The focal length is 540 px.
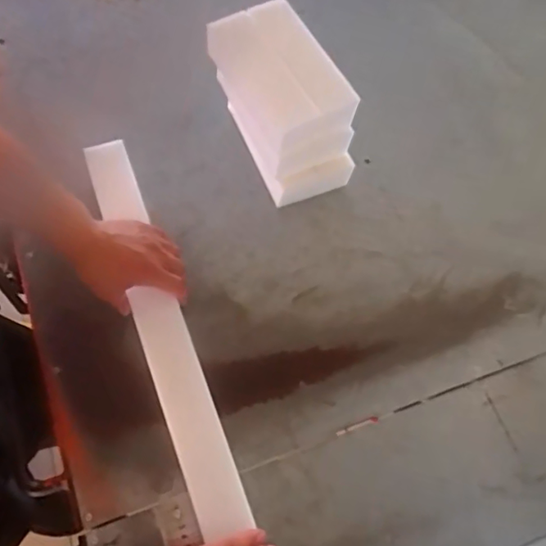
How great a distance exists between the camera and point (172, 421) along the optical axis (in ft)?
2.048

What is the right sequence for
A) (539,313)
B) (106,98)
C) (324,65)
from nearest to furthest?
(324,65), (539,313), (106,98)

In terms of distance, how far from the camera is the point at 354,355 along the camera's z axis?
0.678 meters

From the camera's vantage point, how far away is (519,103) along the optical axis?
96.1 centimetres

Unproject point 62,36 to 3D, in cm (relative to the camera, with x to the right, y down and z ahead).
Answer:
(-32.5, -36.5, 82.3)

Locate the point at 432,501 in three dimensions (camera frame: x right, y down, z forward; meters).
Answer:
(0.181, 0.260, 0.630)

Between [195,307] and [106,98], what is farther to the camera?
[106,98]

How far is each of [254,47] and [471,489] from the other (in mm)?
585

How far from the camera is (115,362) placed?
64.9cm

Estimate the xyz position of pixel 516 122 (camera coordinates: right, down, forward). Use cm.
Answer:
(42.6, -26.5, 96.8)

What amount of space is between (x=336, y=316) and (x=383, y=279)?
0.088 m

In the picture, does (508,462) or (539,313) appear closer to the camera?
(508,462)

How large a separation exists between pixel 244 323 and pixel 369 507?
253 millimetres

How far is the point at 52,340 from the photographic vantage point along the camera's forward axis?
66.4 centimetres

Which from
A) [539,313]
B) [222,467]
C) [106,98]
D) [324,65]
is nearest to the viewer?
[222,467]

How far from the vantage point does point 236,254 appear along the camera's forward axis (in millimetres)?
719

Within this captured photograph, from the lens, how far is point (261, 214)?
750 millimetres

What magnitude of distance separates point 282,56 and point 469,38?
0.449 m

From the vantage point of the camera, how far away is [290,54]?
65.8 centimetres

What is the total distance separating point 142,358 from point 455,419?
0.386m

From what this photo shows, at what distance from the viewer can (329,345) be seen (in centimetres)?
67.8

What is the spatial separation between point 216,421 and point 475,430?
0.315 m
